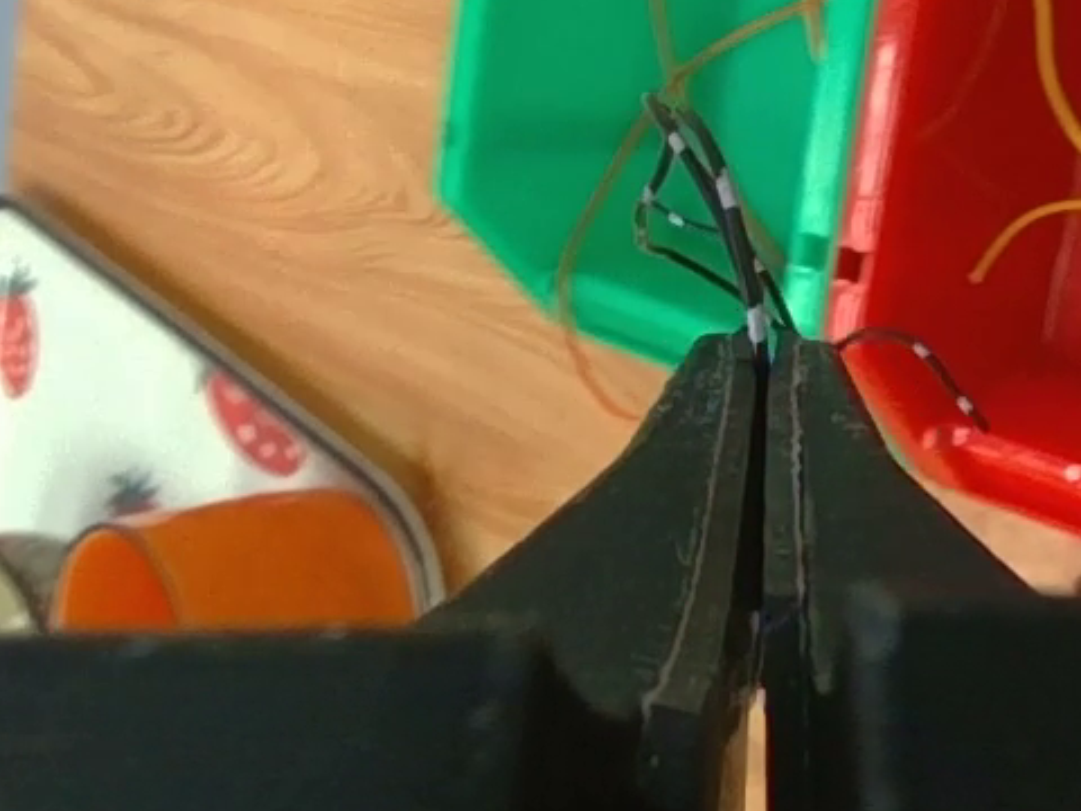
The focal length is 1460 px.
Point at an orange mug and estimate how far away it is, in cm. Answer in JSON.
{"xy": [269, 559], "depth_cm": 46.1}
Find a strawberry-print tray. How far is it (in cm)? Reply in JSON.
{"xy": [109, 417], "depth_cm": 61.9}
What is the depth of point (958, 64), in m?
0.283
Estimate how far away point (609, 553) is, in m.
0.090
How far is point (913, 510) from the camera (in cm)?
9.7
